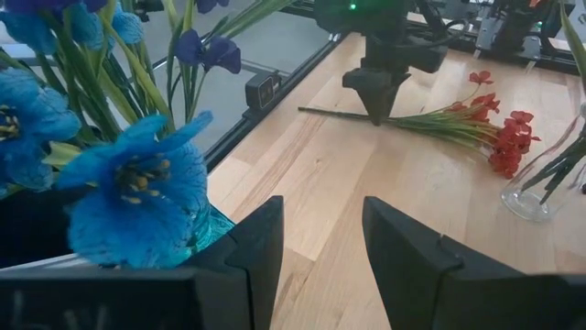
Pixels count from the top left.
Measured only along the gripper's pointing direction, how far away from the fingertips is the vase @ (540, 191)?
0.235 m.
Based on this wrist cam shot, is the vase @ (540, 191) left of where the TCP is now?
No.
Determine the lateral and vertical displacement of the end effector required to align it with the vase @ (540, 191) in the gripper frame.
Right 0.299 m, then down 0.106 m.
